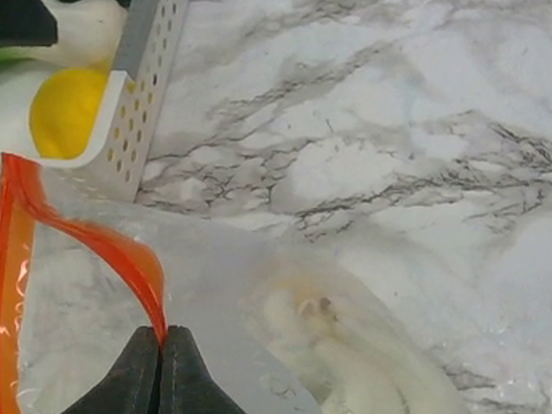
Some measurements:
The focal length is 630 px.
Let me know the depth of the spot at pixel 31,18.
317 mm.
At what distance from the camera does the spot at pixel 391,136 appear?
412 mm.
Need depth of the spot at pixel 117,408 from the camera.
91 mm.
